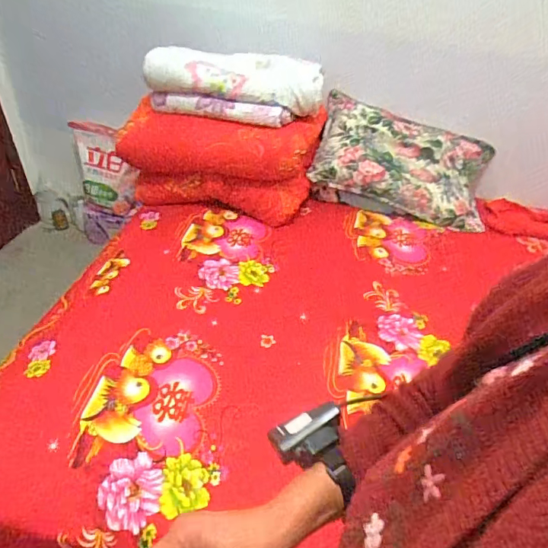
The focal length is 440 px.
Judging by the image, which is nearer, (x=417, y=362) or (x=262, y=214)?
(x=417, y=362)

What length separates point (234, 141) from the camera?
4.315 feet

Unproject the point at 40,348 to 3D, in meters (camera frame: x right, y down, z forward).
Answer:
(-0.535, 0.172, 1.016)

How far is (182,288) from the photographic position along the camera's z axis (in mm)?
1196

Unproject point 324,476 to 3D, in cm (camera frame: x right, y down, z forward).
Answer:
(4.3, 17.1, 37.4)

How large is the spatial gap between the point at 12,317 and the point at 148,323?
115.0 cm

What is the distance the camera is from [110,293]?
1.152 meters

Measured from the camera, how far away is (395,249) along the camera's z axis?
1.399m

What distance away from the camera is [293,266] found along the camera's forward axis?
1303 millimetres

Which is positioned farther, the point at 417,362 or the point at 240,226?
the point at 240,226

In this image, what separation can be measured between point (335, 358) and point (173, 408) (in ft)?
1.241

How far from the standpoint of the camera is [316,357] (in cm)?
105.8

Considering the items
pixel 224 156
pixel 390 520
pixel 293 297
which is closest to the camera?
pixel 390 520

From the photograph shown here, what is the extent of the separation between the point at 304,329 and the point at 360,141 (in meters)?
0.716

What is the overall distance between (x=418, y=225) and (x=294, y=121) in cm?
56.2

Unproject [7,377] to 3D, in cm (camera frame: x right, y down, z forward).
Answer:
(-58.1, 22.6, 96.5)

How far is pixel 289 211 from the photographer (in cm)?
144.7

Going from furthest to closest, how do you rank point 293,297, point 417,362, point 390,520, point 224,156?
point 224,156 → point 293,297 → point 417,362 → point 390,520

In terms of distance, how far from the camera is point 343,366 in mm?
1021

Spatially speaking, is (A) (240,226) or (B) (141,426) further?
(A) (240,226)

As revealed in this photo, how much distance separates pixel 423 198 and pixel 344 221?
0.285 meters

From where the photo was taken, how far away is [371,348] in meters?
1.072

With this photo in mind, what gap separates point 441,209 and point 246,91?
754 mm
